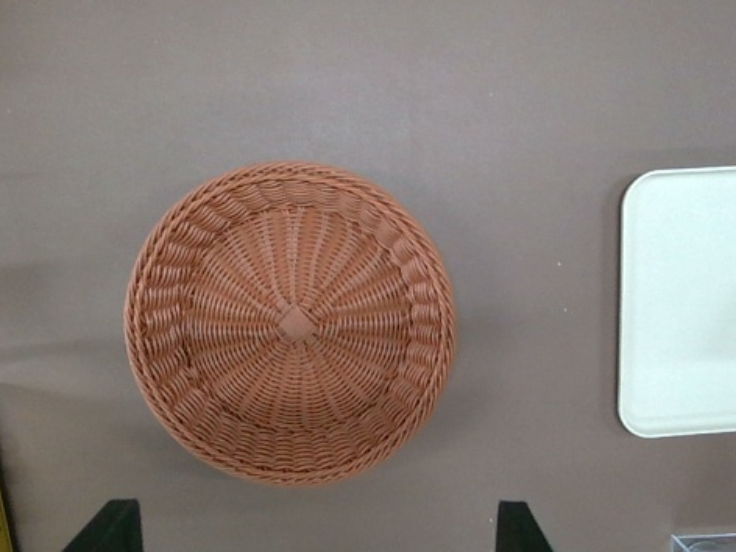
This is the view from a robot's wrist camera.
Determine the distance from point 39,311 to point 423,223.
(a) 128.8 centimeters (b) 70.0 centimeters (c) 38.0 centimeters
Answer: c
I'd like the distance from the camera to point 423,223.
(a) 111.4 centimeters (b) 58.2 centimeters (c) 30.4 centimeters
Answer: b
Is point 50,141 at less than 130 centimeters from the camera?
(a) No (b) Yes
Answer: b
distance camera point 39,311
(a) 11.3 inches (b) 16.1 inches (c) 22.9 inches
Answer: c
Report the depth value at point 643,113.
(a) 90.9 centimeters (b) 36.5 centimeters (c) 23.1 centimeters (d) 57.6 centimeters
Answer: d
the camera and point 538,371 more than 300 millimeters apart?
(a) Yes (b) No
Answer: a
